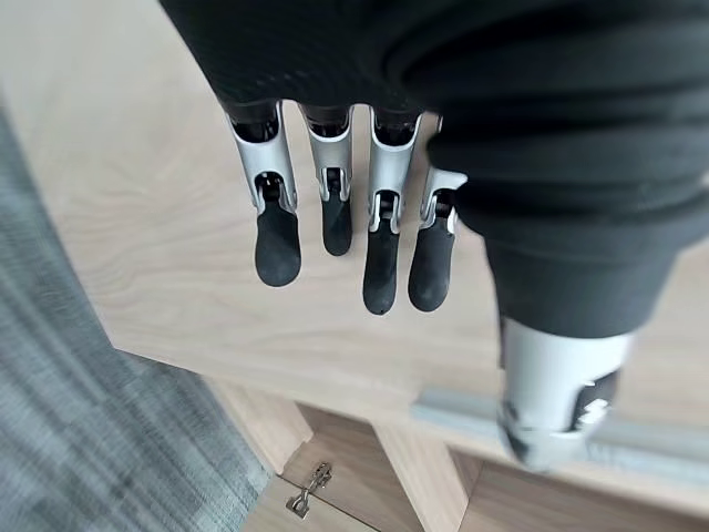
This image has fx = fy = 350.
The depth gap between point (429, 188) and the farther point (419, 486) is 315 mm.
The real-world distance between point (102, 387) and point (36, 466) is approximately 133 mm.
Of point (36, 466) and point (509, 309), the one farther from the camera is point (36, 466).
The range from the camera to point (102, 387) is 594 mm.
The distance from the camera to point (249, 446) is 731 mm.
Point (509, 309) lies at a distance from point (419, 486) of about 466 mm.
Point (335, 137) lies at roughly 141 mm from the camera.
